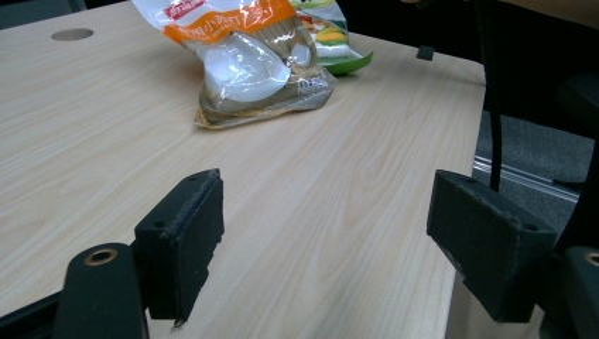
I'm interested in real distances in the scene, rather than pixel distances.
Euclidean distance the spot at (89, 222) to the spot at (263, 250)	113 mm
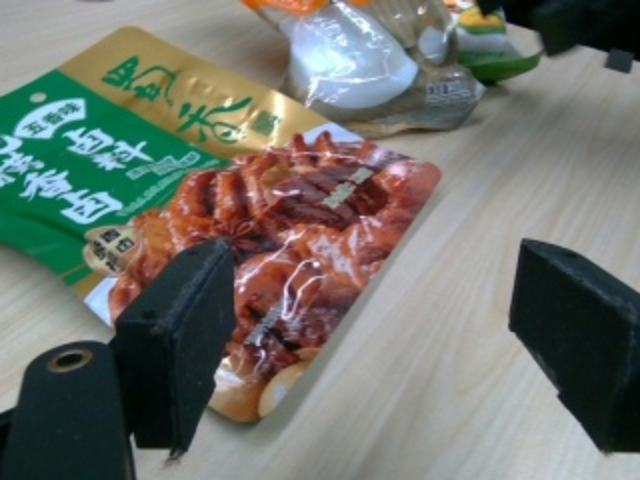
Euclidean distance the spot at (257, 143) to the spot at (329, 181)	52 mm
